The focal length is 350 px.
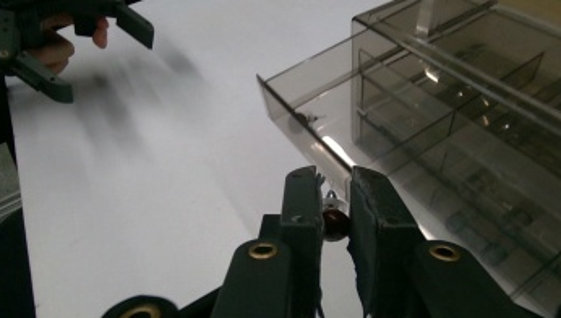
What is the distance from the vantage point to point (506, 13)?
250mm

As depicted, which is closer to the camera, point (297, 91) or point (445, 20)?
point (297, 91)

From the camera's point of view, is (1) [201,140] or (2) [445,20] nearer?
(2) [445,20]

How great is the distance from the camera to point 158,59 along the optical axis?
16.37 inches

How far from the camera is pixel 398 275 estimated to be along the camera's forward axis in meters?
0.072

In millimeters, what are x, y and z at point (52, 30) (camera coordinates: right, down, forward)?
(-221, -125, 356)

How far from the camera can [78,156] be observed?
1.070 ft

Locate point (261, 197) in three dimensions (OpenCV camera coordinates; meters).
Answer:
(-0.013, 0.028, 0.262)

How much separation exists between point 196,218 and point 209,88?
0.154 meters

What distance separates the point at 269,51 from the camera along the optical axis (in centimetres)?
38.9

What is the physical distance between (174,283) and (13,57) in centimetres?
20.1

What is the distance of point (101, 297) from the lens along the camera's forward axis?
23.1 cm

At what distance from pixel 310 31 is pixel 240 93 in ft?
0.396

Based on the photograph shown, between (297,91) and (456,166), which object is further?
(297,91)

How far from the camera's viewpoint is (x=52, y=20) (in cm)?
33.8

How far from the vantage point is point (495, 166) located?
0.160 meters

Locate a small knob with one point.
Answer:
(333, 219)

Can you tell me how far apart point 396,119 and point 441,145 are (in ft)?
0.119
